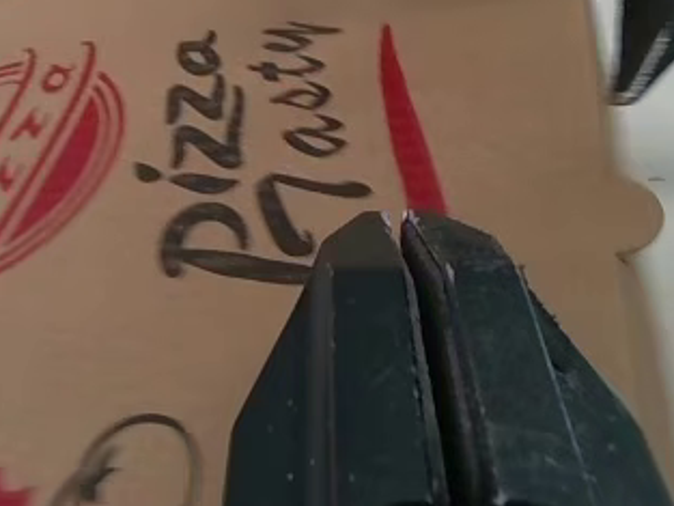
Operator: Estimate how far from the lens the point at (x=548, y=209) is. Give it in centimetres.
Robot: Roughly 13.2 cm.
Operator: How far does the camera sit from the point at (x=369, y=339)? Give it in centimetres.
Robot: Roughly 7.0 cm.
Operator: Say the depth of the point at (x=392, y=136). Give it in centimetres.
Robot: Roughly 14.8 cm.
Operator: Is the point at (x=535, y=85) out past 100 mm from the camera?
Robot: Yep.
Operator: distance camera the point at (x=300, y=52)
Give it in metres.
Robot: Roughly 0.162 m.
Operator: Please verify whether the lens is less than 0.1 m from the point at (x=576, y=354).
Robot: Yep.
